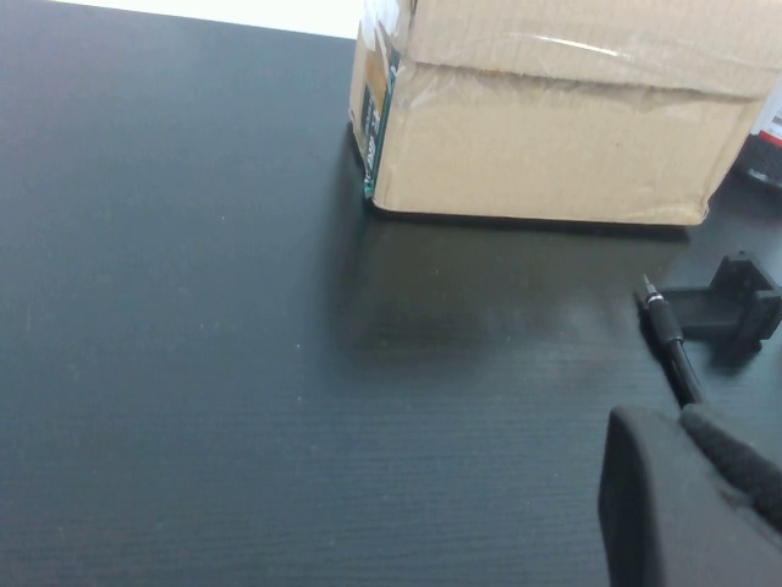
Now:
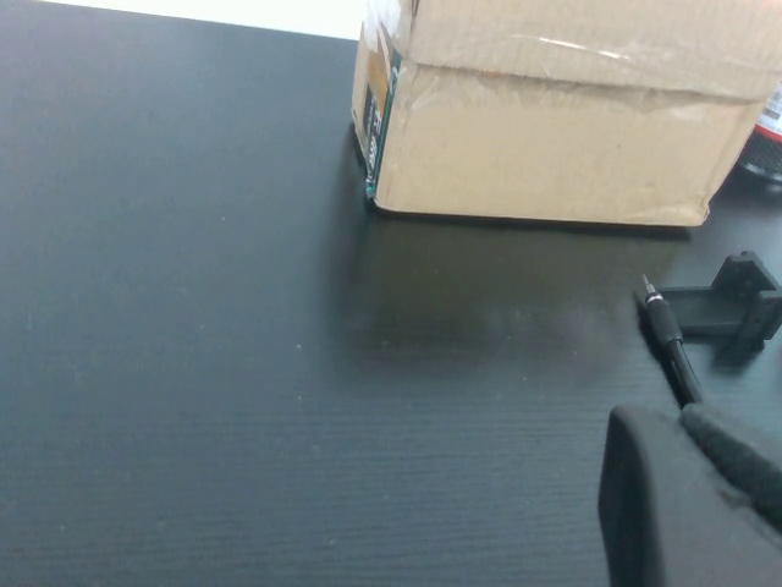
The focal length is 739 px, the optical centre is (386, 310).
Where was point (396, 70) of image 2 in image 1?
[394, 69]
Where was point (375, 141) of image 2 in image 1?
[373, 141]
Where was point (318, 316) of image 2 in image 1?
[317, 315]
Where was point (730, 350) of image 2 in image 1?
[727, 350]
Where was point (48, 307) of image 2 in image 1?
[45, 307]
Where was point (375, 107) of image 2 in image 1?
[373, 106]
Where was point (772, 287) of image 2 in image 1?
[769, 287]
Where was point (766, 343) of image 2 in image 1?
[764, 342]
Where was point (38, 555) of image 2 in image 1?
[35, 557]
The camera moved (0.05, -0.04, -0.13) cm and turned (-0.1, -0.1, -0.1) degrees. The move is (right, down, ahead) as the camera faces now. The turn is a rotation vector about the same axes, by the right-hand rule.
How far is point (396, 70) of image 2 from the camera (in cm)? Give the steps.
Match in image 1: (394, 69)
Lens distortion: small
Corrected for the turn = (394, 69) rotated by (0.1, 0.1, 0.1) degrees = (396, 68)
Disparity in y = 68 − 70 = -2 px, too small to triangulate
Depth by eye ≈ 35.5 cm
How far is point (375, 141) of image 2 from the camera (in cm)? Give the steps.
Match in image 1: (373, 141)
Lens distortion: small
Corrected for the turn = (373, 141) rotated by (0.1, 0.1, 0.1) degrees = (375, 140)
Disparity in y = 140 − 141 = -1 px, too small to triangulate
Depth by eye ≈ 39.9 cm
